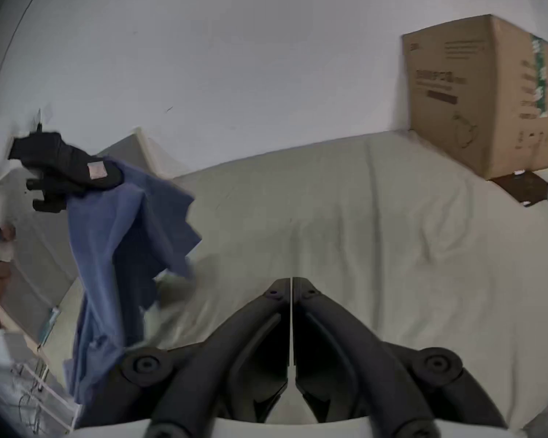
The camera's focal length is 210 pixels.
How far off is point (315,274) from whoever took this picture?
Somewhere near 37.2 centimeters.
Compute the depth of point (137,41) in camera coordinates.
It's 69.4 centimeters away.
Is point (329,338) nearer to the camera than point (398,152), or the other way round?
Point (329,338) is nearer.
